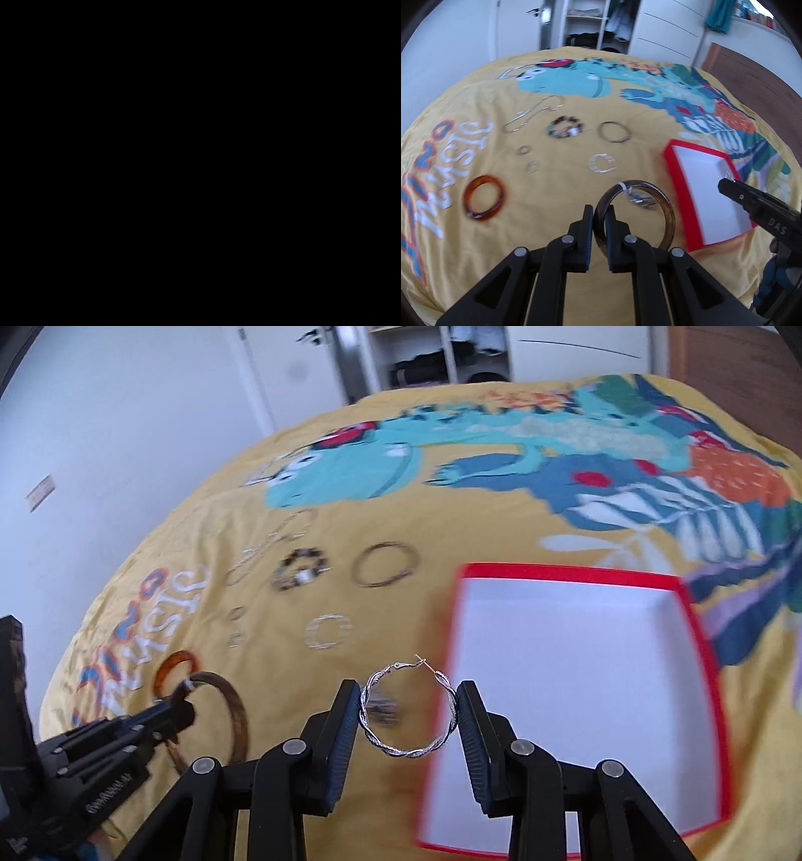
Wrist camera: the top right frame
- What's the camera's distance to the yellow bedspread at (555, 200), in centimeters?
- 20.4 cm
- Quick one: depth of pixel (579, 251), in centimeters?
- 6.9 cm
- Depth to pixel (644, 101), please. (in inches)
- 17.0 in
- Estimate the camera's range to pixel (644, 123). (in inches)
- 14.0 in
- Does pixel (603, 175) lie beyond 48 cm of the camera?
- no
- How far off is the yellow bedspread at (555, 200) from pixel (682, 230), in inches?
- 7.6 in
